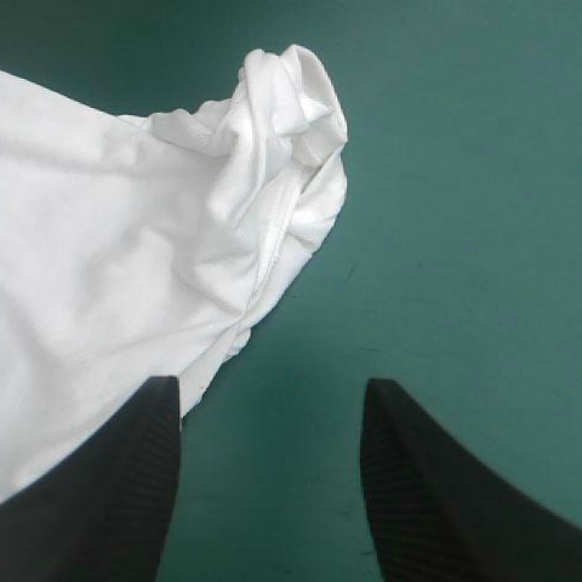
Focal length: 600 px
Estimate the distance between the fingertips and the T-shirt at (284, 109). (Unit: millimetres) 228 mm.
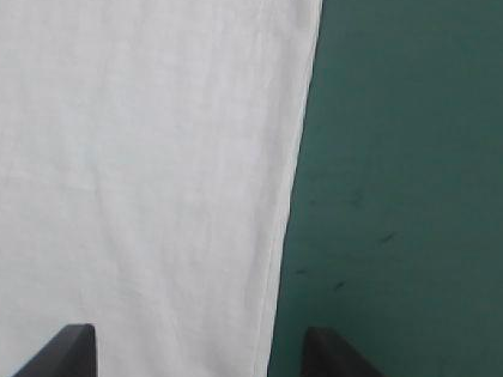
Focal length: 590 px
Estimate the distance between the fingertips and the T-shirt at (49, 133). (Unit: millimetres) 235 mm.
